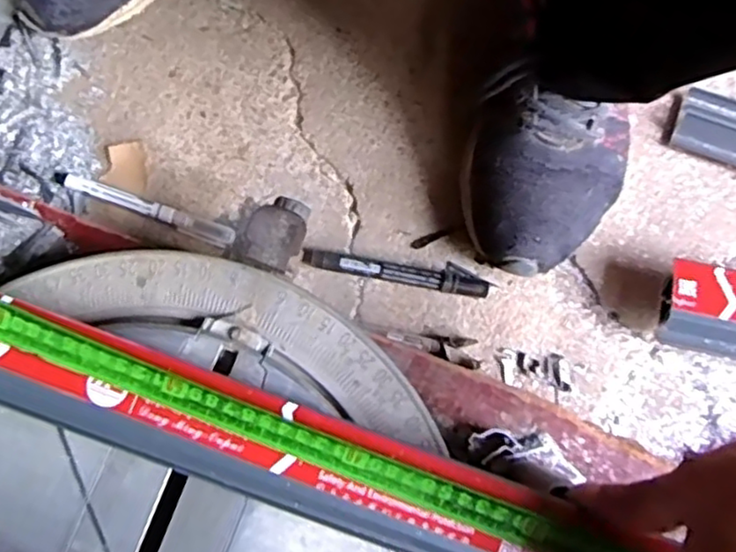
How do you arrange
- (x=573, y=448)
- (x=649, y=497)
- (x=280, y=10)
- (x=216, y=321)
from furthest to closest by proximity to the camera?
(x=280, y=10)
(x=573, y=448)
(x=216, y=321)
(x=649, y=497)

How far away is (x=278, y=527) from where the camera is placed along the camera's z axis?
362 mm

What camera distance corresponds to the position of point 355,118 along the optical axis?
51.9cm

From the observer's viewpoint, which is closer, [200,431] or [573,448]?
[200,431]

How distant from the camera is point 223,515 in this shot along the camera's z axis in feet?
1.18

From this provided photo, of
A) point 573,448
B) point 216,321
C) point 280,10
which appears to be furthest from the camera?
point 280,10

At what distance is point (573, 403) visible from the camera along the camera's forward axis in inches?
19.33

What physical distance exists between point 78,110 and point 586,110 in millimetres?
370

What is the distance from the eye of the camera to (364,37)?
1.734ft

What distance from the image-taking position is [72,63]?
0.51 metres

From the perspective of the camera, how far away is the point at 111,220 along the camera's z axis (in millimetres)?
489

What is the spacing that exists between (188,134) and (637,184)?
0.34 metres

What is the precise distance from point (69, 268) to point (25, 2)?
22.8 cm

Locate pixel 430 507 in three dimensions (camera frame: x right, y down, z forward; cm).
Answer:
(3.2, 11.9, 35.0)

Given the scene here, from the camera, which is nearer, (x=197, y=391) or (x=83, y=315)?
(x=197, y=391)

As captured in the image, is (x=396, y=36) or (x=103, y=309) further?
(x=396, y=36)

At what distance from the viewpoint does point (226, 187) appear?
0.50 meters

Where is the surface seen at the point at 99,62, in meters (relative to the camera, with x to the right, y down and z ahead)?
(-0.209, -0.166, 0.513)

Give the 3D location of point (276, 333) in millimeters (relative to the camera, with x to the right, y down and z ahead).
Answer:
(-54, 34, 399)

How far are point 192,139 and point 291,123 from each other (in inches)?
3.02

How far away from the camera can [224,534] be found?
1.180 ft

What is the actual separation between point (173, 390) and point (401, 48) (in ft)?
1.06

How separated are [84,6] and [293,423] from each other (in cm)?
35.0
